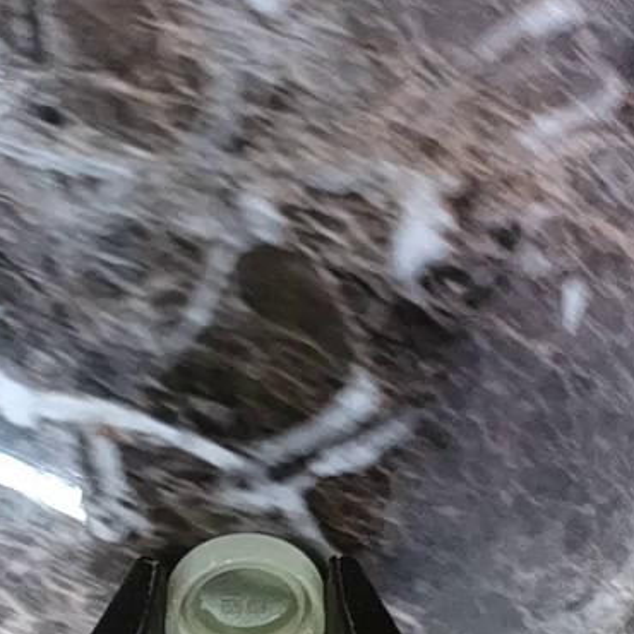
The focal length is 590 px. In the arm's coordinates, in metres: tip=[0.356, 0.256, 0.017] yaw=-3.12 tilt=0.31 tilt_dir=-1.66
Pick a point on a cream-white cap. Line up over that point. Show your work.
Cream-white cap: at (245, 610)
Where the gripper would land: (246, 583)
Gap right in the image ≈ 0.000 m
Gap up in the image ≈ -0.001 m
Image right, in the arm's axes = (cos(yaw), sin(yaw)) = (cos(-3.12), sin(-3.12)) = (-1.000, -0.022)
Image up, in the arm's axes = (-sin(yaw), cos(yaw)) = (0.022, -1.000)
Move = gap right × image right + gap up × image up = 0.000 × (-1.000, -0.022) + (-0.001) × (0.022, -1.000) = (0.000, 0.001) m
New position = tip + move = (0.356, 0.256) + (0.000, 0.001) = (0.356, 0.257) m
Distance to move = √(0.000² + 0.001²) = 0.001 m
Lined up before the move (within 0.02 m)? 0.001 < 0.02, so yes
